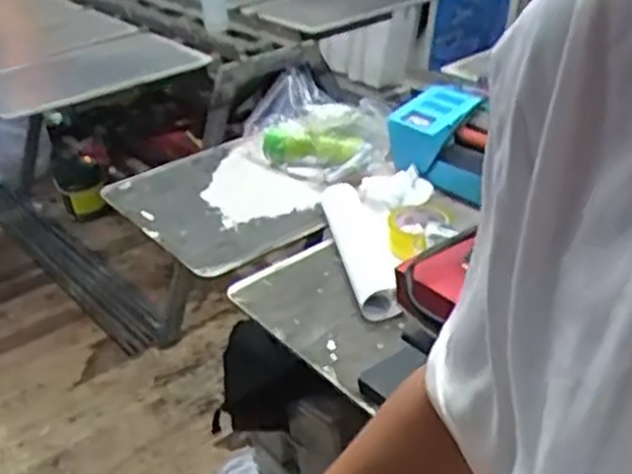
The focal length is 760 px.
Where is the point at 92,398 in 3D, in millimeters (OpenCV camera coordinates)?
(-608, 439, 2110)

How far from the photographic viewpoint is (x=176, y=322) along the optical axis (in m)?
2.381

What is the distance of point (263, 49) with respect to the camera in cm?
226.7

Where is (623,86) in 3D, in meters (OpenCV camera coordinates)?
(0.096, -0.047, 0.234)

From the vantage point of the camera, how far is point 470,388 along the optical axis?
401 millimetres

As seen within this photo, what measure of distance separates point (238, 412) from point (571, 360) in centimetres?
123.8

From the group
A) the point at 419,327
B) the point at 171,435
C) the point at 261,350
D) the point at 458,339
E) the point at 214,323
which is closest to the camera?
the point at 458,339

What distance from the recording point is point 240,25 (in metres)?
2.490

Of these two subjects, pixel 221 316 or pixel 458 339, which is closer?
pixel 458 339

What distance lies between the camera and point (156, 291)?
2425mm

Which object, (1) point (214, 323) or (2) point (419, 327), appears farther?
(1) point (214, 323)

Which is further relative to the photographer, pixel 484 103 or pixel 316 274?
pixel 484 103

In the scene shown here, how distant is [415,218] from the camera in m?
1.159

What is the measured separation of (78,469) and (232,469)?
37.9 cm

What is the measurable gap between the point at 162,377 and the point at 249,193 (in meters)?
0.987

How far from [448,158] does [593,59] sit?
1.045 m

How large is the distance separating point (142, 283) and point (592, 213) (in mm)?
2302

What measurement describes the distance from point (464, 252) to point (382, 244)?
623mm

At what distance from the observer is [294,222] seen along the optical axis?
49.63 inches

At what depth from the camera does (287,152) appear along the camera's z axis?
144.7 cm

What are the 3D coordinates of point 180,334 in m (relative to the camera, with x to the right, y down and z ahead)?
(-0.414, 0.298, 2.364)

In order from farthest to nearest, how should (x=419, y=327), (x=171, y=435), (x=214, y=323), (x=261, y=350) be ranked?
(x=214, y=323), (x=171, y=435), (x=261, y=350), (x=419, y=327)

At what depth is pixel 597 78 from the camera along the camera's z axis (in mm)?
240
